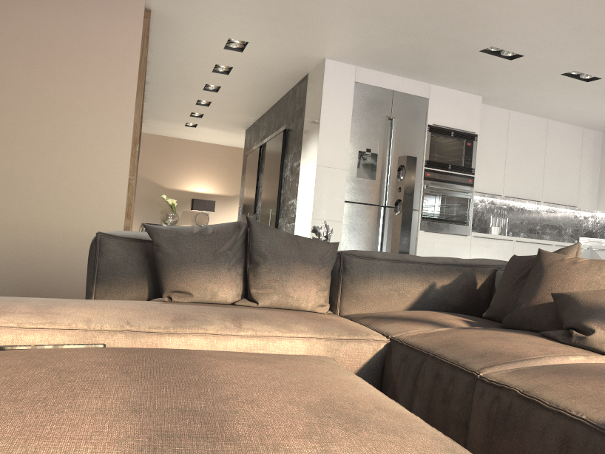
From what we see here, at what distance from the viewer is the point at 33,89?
16.4 ft

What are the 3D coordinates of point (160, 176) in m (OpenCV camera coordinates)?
(-2.58, -0.93, 12.32)

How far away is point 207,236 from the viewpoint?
2781mm

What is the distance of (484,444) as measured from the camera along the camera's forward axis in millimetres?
1580

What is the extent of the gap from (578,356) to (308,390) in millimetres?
994

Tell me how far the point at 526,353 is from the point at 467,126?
17.7 feet

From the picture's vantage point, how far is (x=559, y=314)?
2.16m

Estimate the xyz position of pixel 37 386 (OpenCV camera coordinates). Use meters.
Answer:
(-0.41, 0.25, 1.07)

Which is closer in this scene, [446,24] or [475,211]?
[446,24]

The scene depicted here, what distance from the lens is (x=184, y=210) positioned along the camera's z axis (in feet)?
41.0

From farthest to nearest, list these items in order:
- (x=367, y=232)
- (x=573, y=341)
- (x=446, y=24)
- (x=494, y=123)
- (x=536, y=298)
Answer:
1. (x=494, y=123)
2. (x=367, y=232)
3. (x=446, y=24)
4. (x=536, y=298)
5. (x=573, y=341)

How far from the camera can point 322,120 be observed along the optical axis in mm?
6243

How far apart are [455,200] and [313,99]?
184cm

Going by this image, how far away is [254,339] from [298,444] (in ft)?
4.33

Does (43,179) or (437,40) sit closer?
(43,179)

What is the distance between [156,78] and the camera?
7.88m

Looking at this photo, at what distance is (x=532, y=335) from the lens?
212 centimetres

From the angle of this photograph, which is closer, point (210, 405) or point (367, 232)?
point (210, 405)

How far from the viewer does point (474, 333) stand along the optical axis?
7.16ft

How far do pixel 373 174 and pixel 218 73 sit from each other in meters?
2.14

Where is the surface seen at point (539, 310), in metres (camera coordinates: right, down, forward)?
(0.88, 0.31, 2.34)

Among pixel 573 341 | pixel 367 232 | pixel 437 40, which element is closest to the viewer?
pixel 573 341

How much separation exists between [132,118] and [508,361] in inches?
158
